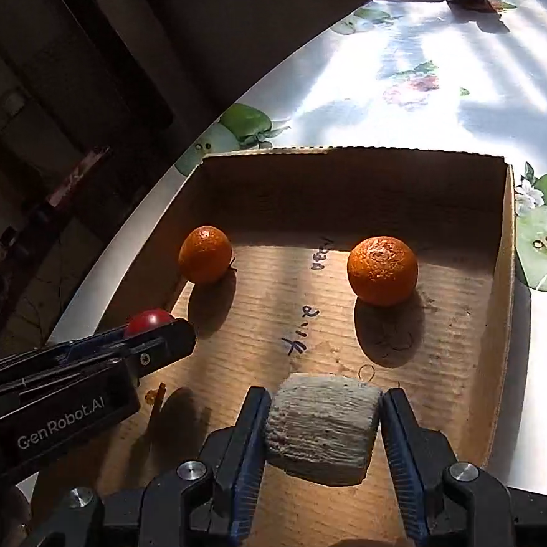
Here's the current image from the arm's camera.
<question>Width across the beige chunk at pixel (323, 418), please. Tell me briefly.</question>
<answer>Just about 3.0 centimeters.</answer>
